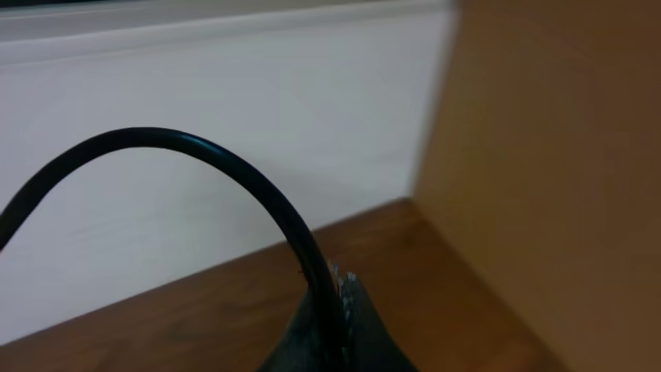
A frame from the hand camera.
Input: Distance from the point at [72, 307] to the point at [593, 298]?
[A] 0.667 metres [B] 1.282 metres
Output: A
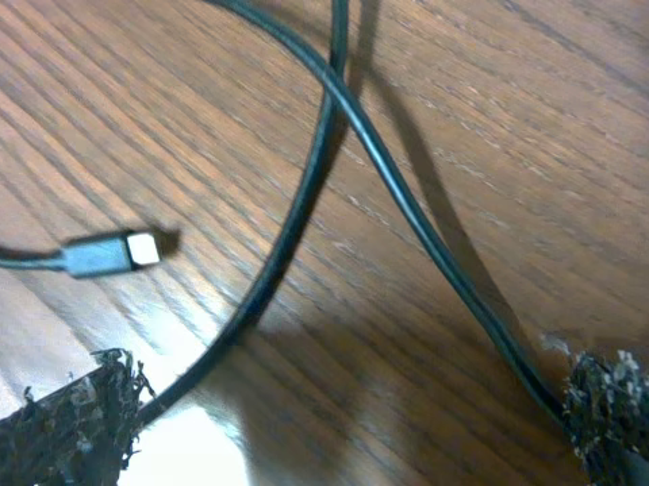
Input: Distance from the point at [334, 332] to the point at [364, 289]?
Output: 0.014 metres
